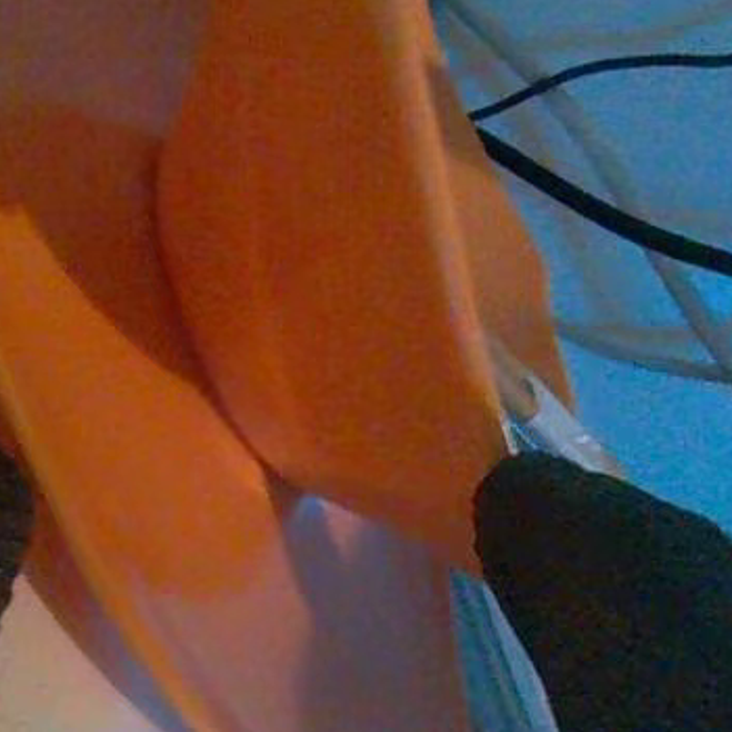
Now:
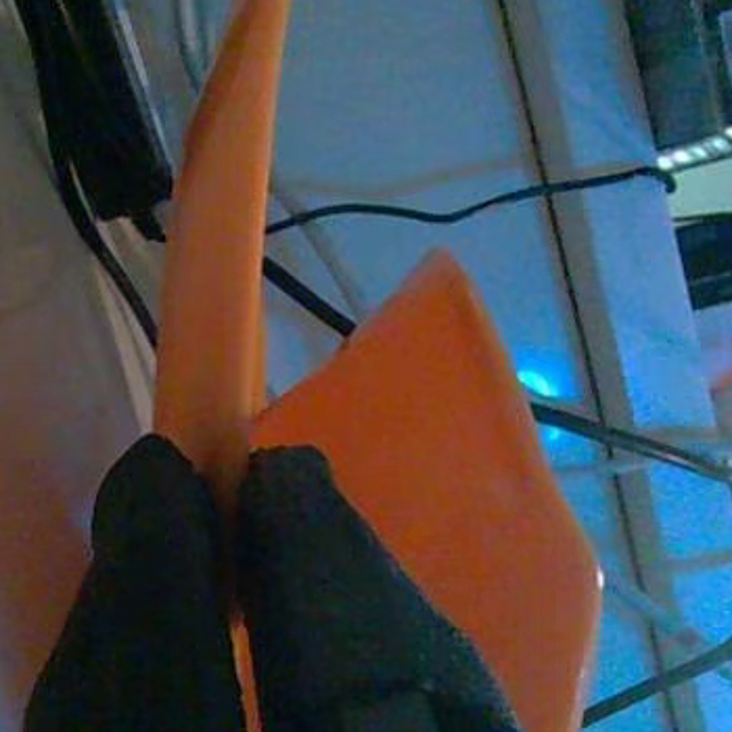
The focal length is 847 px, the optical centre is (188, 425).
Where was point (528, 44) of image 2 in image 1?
out of view
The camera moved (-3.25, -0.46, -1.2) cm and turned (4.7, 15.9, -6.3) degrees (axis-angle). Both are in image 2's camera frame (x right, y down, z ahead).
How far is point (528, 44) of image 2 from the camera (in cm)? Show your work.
Match in image 1: out of view, so can't triangulate
Estimated depth ≈ 48.0 cm
